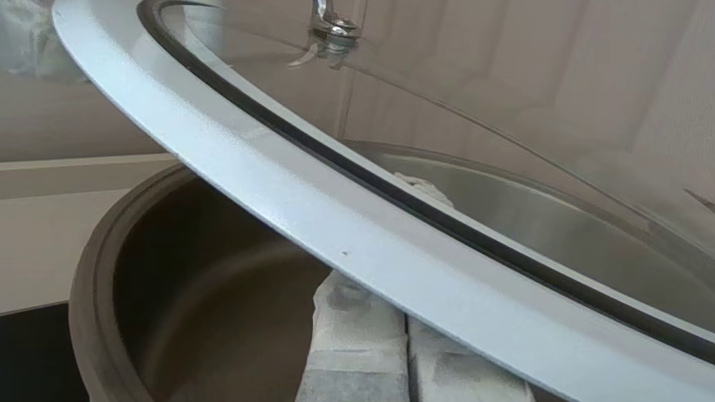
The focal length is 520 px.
Query: How distant is the pot located at x=99, y=323 from the point at x=16, y=145?
Result: 40.2 cm
